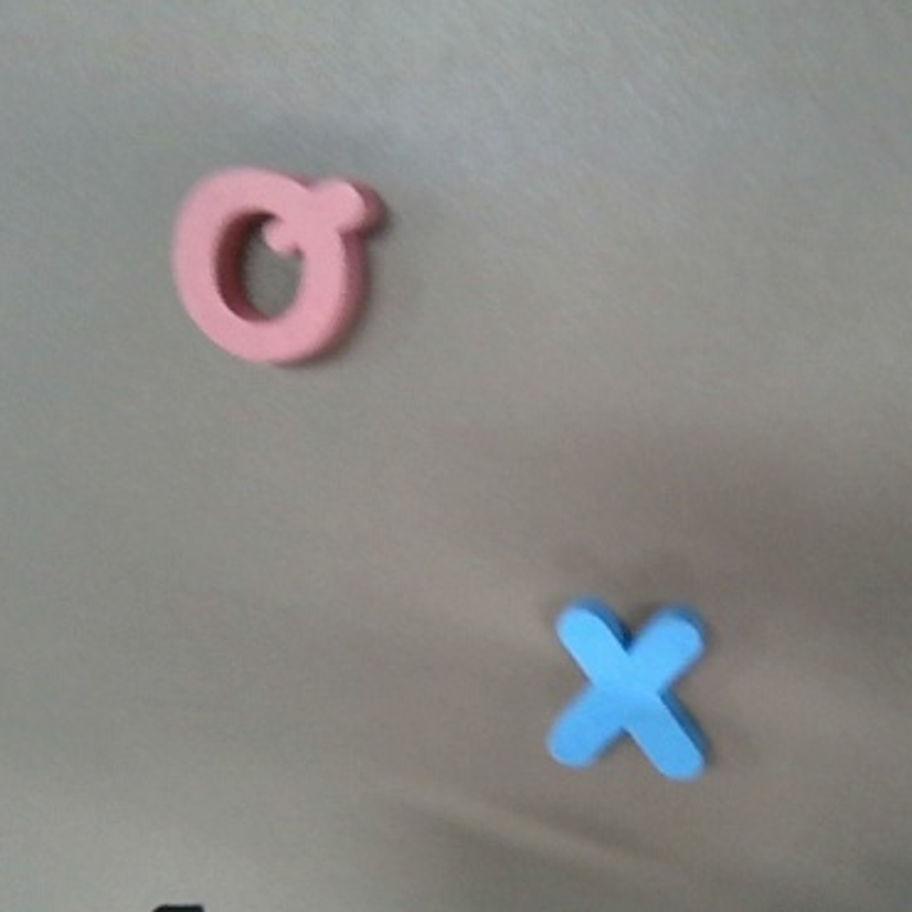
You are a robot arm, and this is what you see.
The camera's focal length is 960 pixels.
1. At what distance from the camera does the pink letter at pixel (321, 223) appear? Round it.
roughly 16 cm
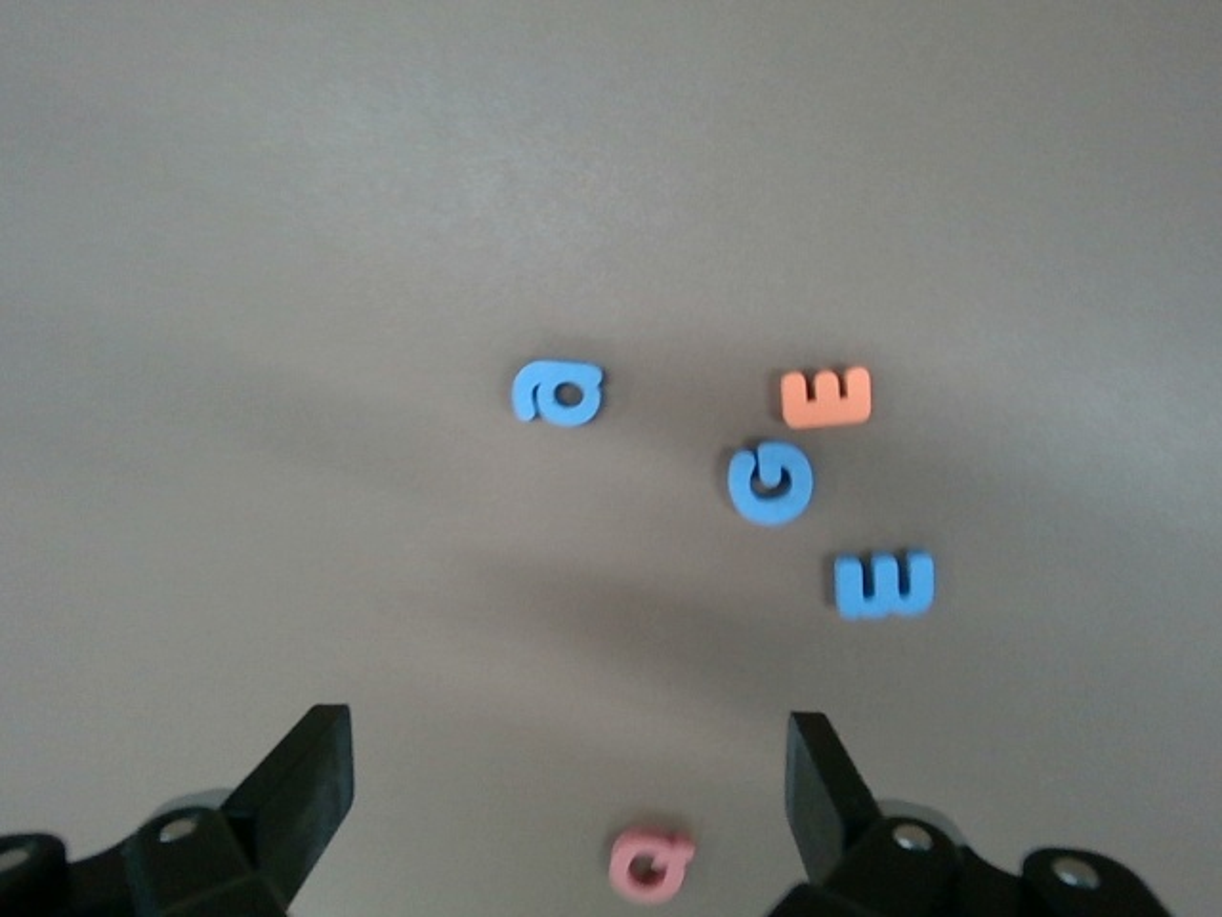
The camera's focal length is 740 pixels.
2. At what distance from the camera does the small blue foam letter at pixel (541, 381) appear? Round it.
roughly 28 cm
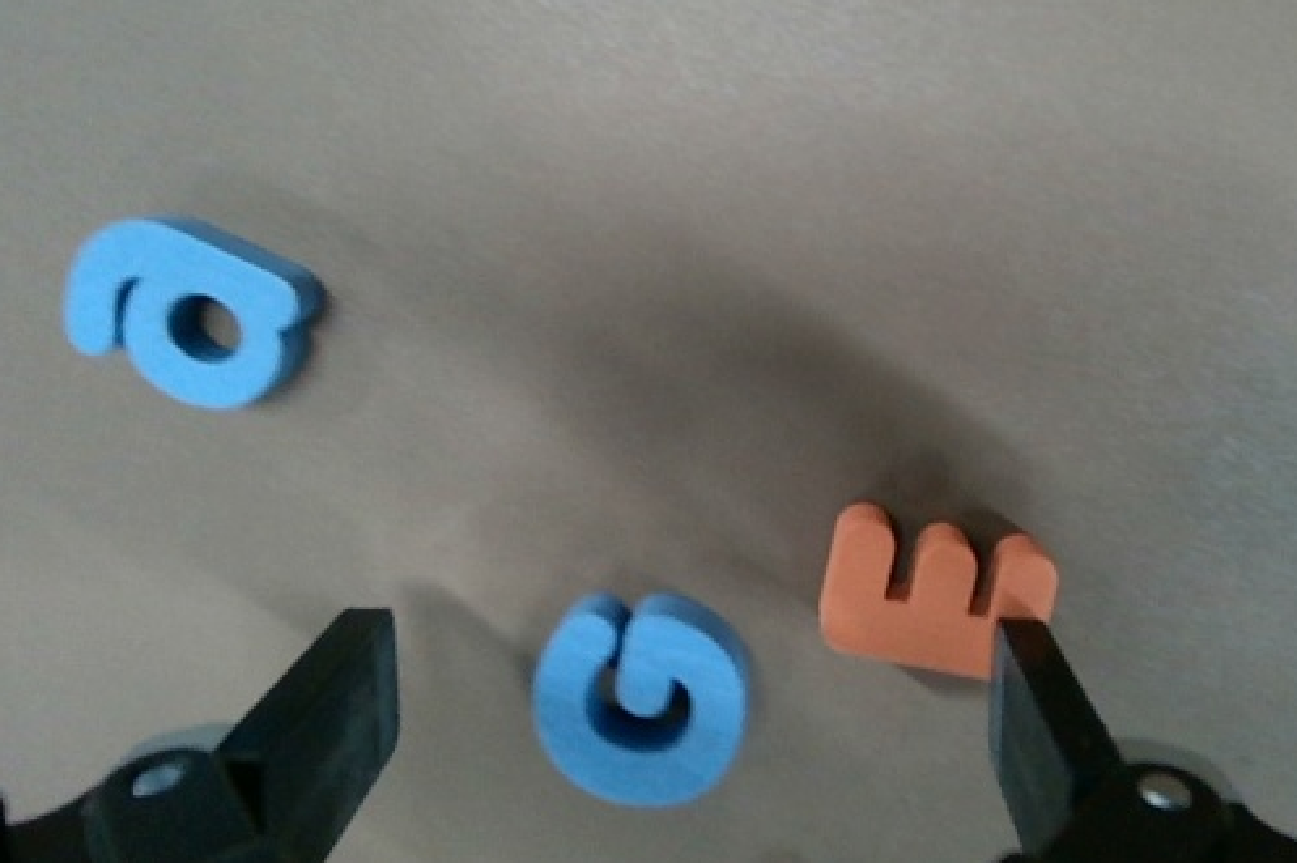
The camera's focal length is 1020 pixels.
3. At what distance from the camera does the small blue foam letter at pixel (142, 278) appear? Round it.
roughly 15 cm
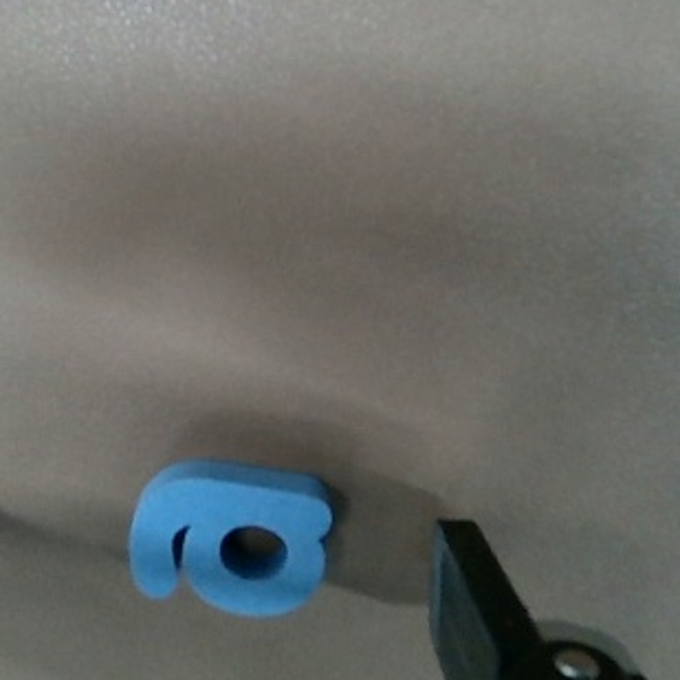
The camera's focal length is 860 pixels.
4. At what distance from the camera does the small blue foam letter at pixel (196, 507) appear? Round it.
roughly 14 cm
